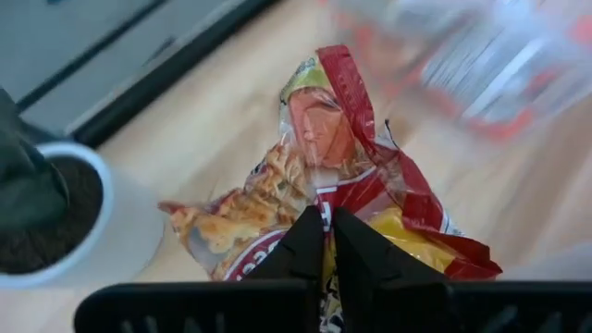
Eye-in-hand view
From this vantage point, how far off is the red-and-yellow noodle packet at pixel [342, 176]? Use mm.
=> 119
How far from the camera would you say the surface at [277, 308] is? Use mm.
=> 35
In the actual world, the surface at [52, 162] is how far from the red-and-yellow noodle packet at pixel [342, 176]? Use mm.
=> 207
